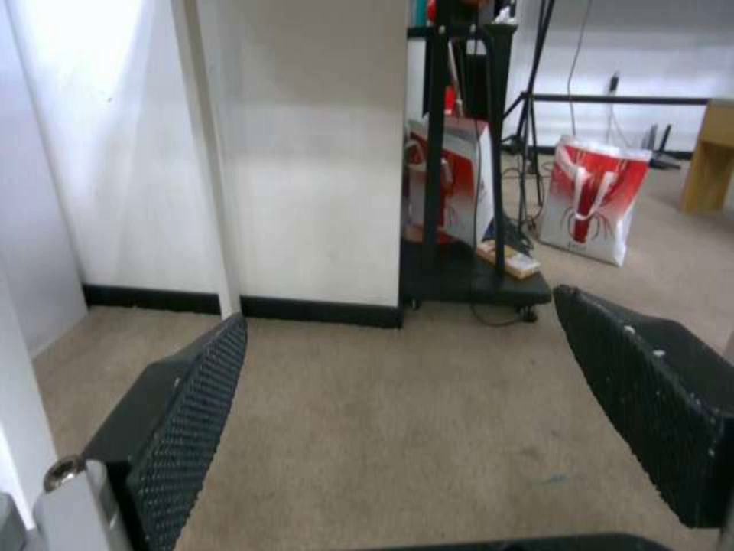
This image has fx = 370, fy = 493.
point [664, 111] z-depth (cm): 261.9
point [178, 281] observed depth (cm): 102.2
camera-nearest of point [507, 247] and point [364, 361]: point [364, 361]
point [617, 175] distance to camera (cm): 127.2
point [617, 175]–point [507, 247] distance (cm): 46.6
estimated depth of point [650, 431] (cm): 7.9
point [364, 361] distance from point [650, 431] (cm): 83.6
